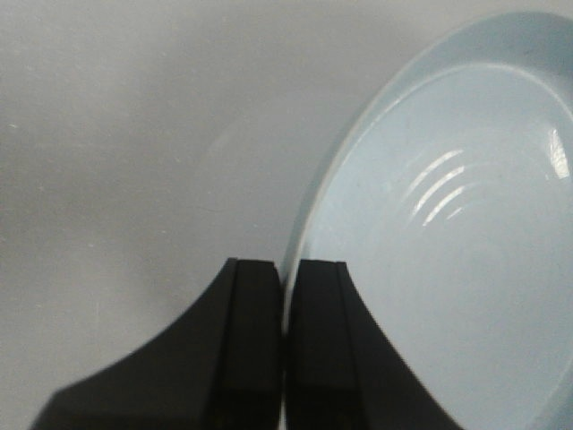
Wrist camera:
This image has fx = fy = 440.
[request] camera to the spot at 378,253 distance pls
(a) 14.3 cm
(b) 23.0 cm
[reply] (a) 14.3 cm
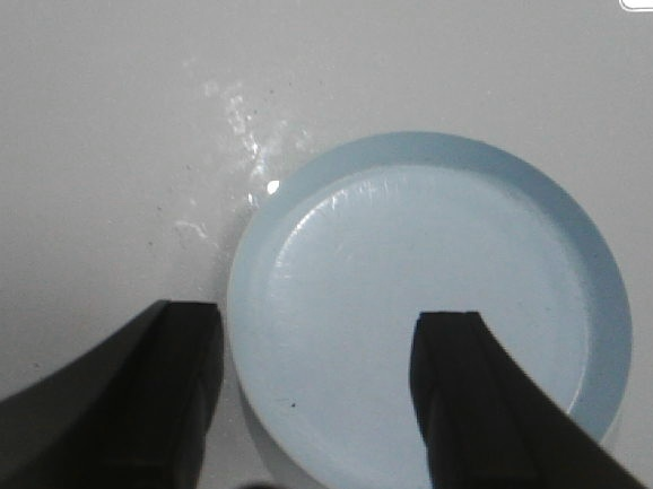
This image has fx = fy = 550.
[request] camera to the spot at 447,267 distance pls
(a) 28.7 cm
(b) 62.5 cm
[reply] (a) 28.7 cm
